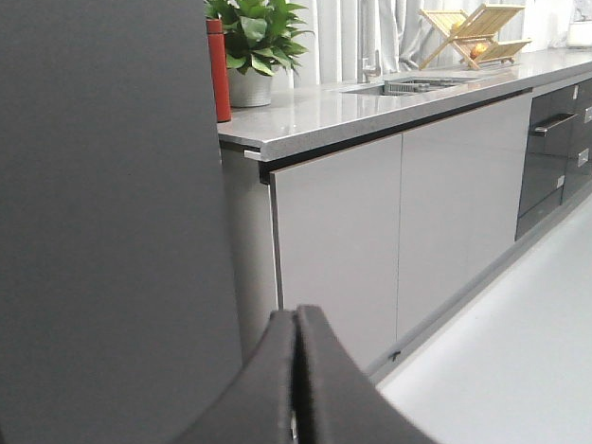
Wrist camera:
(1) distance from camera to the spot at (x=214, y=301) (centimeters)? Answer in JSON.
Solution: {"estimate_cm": 87.0}
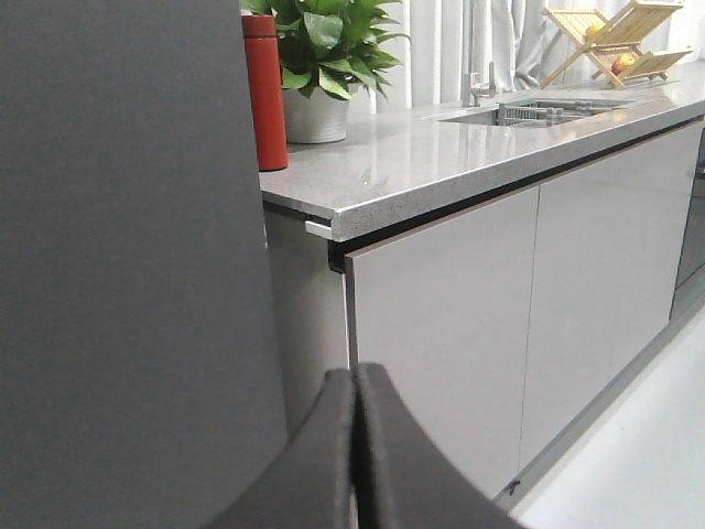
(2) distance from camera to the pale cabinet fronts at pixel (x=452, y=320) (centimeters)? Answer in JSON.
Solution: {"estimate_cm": 93.3}
